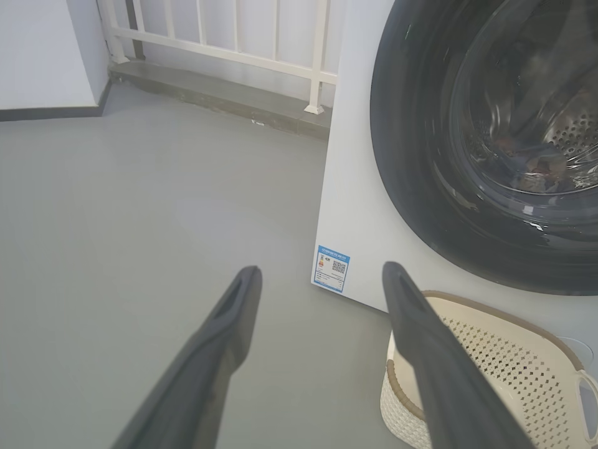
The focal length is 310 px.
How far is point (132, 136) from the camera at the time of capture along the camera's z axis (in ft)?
3.868

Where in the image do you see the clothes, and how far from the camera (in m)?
(534,163), 0.350 m

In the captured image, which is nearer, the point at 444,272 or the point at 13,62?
the point at 444,272

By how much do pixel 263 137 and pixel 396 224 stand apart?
34.63 inches

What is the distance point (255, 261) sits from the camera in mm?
710

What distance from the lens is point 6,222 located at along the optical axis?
2.570 ft

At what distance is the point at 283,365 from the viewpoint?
52.5 cm

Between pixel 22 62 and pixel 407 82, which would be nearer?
pixel 407 82

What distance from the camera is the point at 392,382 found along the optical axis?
379 mm

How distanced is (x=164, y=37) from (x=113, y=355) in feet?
4.211

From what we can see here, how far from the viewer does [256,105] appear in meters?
1.234

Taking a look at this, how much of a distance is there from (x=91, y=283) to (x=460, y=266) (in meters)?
0.693

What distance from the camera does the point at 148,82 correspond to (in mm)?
1411

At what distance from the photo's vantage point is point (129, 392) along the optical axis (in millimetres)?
486

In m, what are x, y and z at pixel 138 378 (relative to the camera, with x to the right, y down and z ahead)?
(-0.252, 0.245, 0.503)

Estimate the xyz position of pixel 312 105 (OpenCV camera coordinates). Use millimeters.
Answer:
(55, -467, 1181)

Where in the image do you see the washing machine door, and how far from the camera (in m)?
(418,155), 0.372 m

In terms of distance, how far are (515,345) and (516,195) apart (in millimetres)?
269

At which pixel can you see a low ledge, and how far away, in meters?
(223, 101), 1.283 meters
